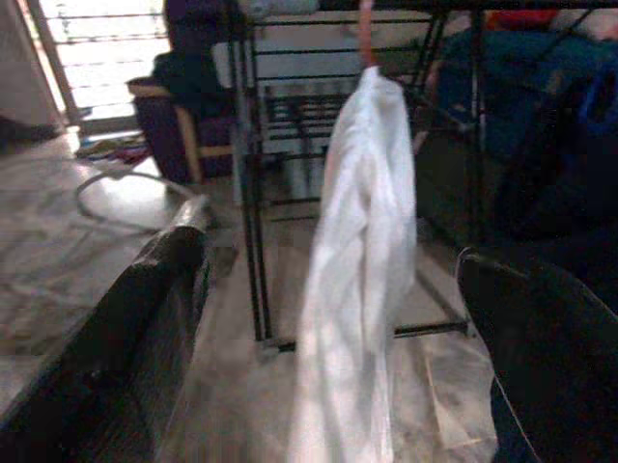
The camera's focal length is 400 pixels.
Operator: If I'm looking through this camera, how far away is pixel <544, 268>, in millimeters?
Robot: 77
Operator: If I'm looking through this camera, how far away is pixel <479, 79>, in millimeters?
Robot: 899
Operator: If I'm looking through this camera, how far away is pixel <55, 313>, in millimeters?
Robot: 1102
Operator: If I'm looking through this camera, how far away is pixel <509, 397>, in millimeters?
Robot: 79
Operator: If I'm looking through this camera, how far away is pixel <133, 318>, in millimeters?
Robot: 62
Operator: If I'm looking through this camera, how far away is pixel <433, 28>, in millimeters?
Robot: 1051
